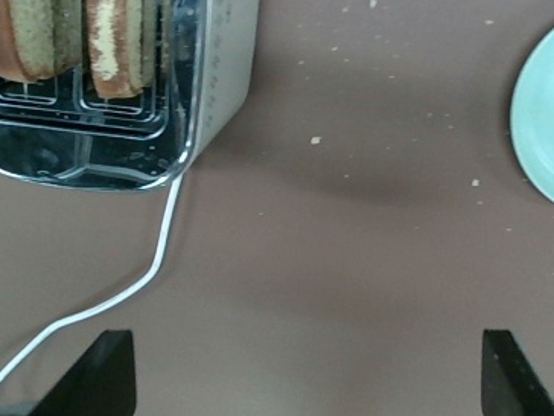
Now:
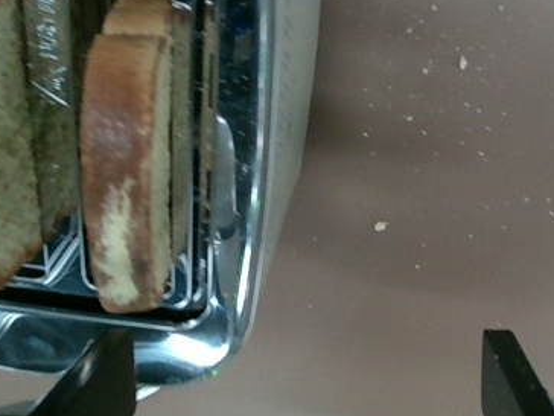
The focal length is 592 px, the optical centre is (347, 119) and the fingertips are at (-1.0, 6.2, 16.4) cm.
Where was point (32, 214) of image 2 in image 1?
[49, 46]
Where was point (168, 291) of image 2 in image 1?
[138, 108]
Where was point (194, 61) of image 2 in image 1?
out of view
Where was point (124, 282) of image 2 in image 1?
[109, 58]
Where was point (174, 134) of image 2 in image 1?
out of view
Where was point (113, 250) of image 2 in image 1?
[103, 30]
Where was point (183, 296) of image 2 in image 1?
[149, 115]
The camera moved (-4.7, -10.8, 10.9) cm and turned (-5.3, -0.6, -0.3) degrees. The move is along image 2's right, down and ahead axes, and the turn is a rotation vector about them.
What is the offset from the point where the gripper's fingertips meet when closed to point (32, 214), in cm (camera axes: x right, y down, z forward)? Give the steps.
In image 1: (49, 46)
Lens distortion: small
Corrected for the turn = (49, 46) rotated by (5.3, 0.6, 0.3) degrees = (53, -11)
Disparity in y = -11 - 214 = -225 px
Pixels from centre = -11 - 119 = -130 px
Depth = (focal length × move down - pixels from centre × move ahead) / disparity = (592 × (-10.8) - (-130) × 10.9) / (-225) = (-6393.6 - (-1417)) / (-225) = -4976.6 / (-225) = 22.1 cm
Right of the camera ≈ -11.9 cm
Down from the camera ≈ 3.6 cm
Offset = (right, down, depth) - fingertips = (-11.9, 3.6, 22.1) - (-1.0, 6.2, 16.4) = (-10.9, -2.6, 5.7) cm
Would the fingertips close on that exact spot? no
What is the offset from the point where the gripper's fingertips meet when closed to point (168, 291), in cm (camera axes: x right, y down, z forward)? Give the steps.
In image 1: (138, 108)
Lens distortion: small
Corrected for the turn = (138, 108) rotated by (5.3, 0.6, 0.3) degrees = (144, 52)
Disparity in y = 52 - 291 = -239 px
Pixels from centre = 52 - 119 = -67 px
Depth = (focal length × move down - pixels from centre × move ahead) / disparity = (592 × (-10.8) - (-67) × 10.9) / (-239) = (-6393.6 - (-730.3)) / (-239) = -5663.3 / (-239) = 23.7 cm
Right of the camera = (x - centre x) × depth / focal length = (168 - 347) × 23.7 / 592 = -7.2 cm
Down from the camera = (y - centre y) × depth / focal length = (291 - 119) × 23.7 / 592 = 6.9 cm
Offset = (right, down, depth) - fingertips = (-7.2, 6.9, 23.7) - (-1.0, 6.2, 16.4) = (-6.2, 0.7, 7.3) cm
Would the fingertips close on that exact spot? no
